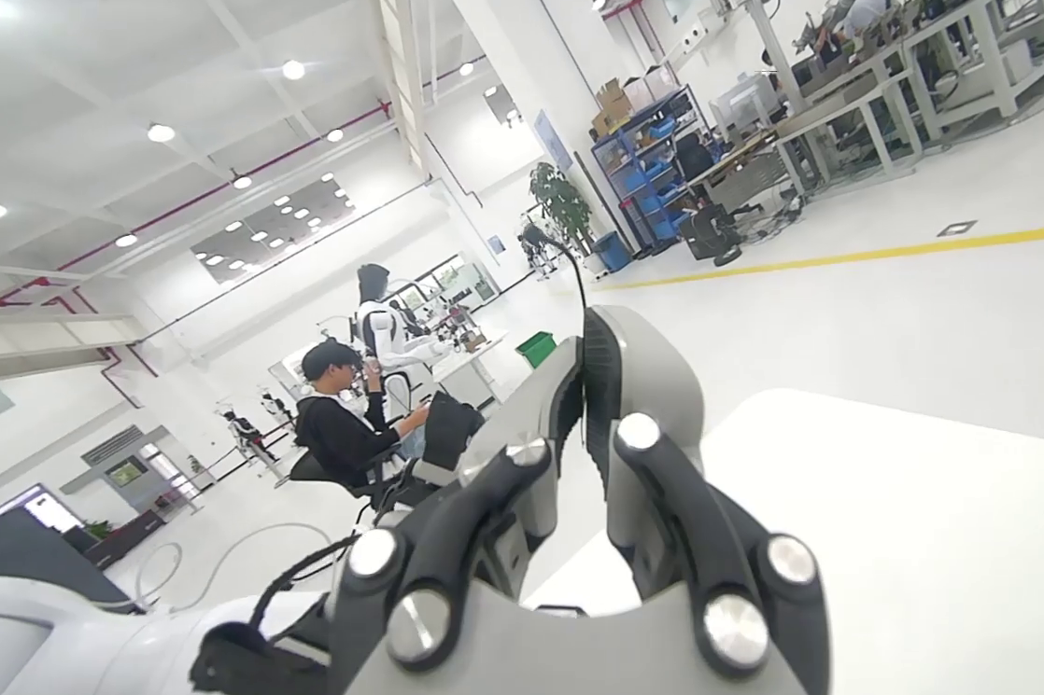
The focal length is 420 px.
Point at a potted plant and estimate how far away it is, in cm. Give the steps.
Pixel: (559, 199)
Endpoints: (535, 167), (592, 243)
Apparent size = √((592 − 535)² + (243 − 167)²) = 95 px
Actual size ≈ 127.3 cm
Depth = focal length × actual size / apparent size = 420 × 127.3 / 95 = 562.8 cm
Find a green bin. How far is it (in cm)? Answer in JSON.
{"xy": [530, 349], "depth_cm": 273.6}
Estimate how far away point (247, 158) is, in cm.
600.9
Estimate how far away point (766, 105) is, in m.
3.788
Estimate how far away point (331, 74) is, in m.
5.757
